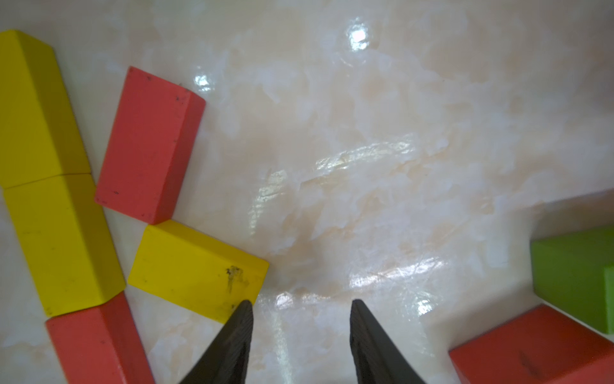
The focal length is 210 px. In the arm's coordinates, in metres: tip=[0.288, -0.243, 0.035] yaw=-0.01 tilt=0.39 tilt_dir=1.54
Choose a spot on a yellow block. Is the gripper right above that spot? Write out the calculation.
Yellow block: at (188, 268)
Going straight down, the gripper lands at: (303, 282)
Error right in the picture ≈ -0.055 m
Error up in the picture ≈ 0.013 m
Picture right, in the arm's axes = (cos(yaw), sin(yaw)) = (cos(-0.01), sin(-0.01)) = (1.000, -0.010)
Picture up, in the arm's axes = (-sin(yaw), cos(yaw)) = (0.010, 1.000)
Move = error right × picture right + error up × picture up = -0.055 × (1.000, -0.010) + 0.013 × (0.010, 1.000) = (-0.055, 0.014) m
Goal = tip + move = (0.288, -0.243) + (-0.055, 0.014) = (0.233, -0.229) m
Length of the move = √((-0.055)² + 0.014²) = 0.057 m
Lined up (within 0.02 m)? 0.057 ≥ 0.02, so no
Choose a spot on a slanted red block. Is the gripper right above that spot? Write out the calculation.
Slanted red block: at (542, 348)
Going straight down, the gripper lands at: (303, 282)
Error right in the picture ≈ 0.115 m
Error up in the picture ≈ -0.023 m
Picture right, in the arm's axes = (cos(yaw), sin(yaw)) = (cos(-0.01), sin(-0.01)) = (1.000, -0.010)
Picture up, in the arm's axes = (-sin(yaw), cos(yaw)) = (0.010, 1.000)
Move = error right × picture right + error up × picture up = 0.115 × (1.000, -0.010) + (-0.023) × (0.010, 1.000) = (0.115, -0.024) m
Goal = tip + move = (0.288, -0.243) + (0.115, -0.024) = (0.403, -0.267) m
Length of the move = √(0.115² + (-0.024)²) = 0.117 m
Lined up (within 0.02 m)? 0.117 ≥ 0.02, so no
